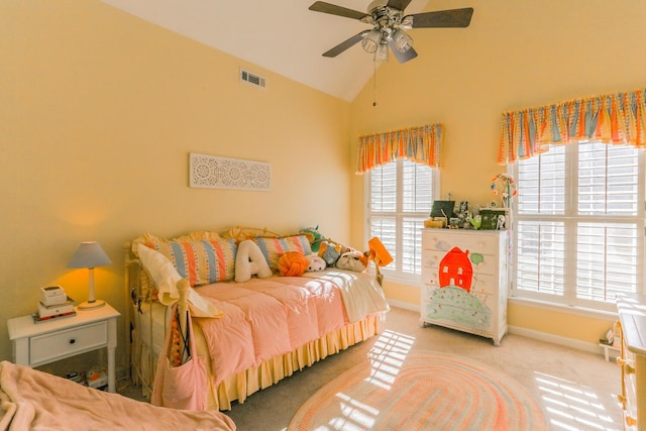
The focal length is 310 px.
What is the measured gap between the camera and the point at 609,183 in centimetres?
278

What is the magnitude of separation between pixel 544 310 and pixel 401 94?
9.67 feet

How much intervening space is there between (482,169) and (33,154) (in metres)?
3.96

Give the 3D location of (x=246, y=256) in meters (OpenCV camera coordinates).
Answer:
(-0.70, 0.38, 2.85)

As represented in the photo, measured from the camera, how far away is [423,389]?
2248 mm

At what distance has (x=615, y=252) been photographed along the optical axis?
276 centimetres

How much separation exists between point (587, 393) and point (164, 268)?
303 centimetres

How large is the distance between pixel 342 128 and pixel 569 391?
3733 millimetres

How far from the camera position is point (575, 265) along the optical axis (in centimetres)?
296

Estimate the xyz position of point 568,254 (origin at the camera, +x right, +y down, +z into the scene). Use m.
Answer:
(2.36, 0.38, 3.00)

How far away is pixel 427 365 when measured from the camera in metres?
2.58

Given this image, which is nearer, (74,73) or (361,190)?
(74,73)

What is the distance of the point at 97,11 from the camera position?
2357 millimetres

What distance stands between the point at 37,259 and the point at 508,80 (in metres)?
4.40

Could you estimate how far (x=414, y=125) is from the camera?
12.9 ft

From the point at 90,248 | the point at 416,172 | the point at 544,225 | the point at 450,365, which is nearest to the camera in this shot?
the point at 90,248

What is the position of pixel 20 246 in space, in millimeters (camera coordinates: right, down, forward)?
(-2024, 209, 2088)

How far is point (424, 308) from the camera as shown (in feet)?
11.4

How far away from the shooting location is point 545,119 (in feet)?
9.84

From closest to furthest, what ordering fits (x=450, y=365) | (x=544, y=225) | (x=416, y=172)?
1. (x=450, y=365)
2. (x=544, y=225)
3. (x=416, y=172)

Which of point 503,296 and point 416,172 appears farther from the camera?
point 416,172

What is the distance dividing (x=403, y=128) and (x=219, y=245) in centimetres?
267

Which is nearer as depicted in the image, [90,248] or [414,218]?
[90,248]
